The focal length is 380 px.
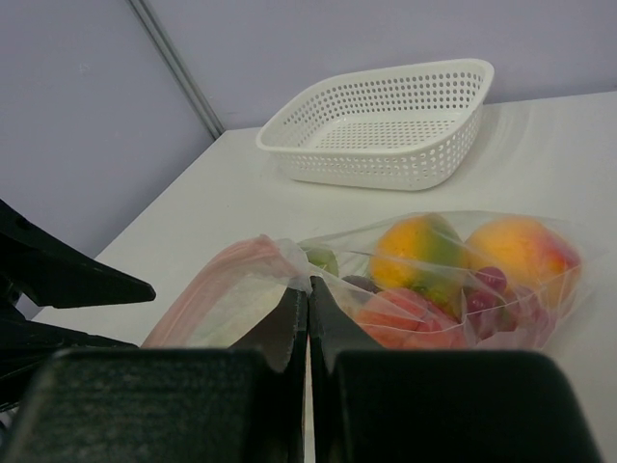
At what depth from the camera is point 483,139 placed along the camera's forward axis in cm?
54.8

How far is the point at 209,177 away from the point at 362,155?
1.413 feet

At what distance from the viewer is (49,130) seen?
0.702 metres

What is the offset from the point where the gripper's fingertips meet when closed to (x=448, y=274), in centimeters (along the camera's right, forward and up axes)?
(9.4, 10.6, -0.7)

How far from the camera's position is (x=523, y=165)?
477 millimetres

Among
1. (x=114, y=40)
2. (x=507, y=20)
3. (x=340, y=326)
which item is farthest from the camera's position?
(x=114, y=40)

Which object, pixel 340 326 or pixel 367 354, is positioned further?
pixel 340 326

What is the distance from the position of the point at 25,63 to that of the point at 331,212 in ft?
1.991

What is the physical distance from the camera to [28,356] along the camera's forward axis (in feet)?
0.610

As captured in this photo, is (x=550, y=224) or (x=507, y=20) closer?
(x=550, y=224)

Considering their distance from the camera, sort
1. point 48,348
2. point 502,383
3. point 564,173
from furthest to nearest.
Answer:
point 564,173
point 48,348
point 502,383

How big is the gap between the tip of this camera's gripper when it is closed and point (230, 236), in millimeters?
486

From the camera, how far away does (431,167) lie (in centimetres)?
47.5

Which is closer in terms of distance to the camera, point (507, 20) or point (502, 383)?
point (502, 383)

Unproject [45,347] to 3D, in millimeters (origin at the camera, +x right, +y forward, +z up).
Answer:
(-130, 181, -54)

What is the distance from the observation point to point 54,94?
2.296 ft

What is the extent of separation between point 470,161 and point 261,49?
48.1 centimetres

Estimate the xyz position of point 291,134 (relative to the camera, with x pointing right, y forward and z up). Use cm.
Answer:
(-3.9, 70.2, 18.8)

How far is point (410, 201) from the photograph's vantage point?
0.510 meters

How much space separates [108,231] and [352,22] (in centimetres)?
64.3

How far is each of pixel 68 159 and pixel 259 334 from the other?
0.814 metres

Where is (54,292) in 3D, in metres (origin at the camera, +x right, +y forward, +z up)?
(-0.158, 0.229, -0.035)

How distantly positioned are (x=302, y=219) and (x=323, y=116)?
27.0cm

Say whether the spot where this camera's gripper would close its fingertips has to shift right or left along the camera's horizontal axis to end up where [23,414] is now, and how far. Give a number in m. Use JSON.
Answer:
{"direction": "left", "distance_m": 0.022}

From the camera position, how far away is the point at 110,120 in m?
0.788

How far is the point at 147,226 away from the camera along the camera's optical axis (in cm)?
75.9

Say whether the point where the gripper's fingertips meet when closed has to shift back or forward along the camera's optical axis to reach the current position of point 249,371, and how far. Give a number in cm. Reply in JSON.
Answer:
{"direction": "back", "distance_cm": 11.4}
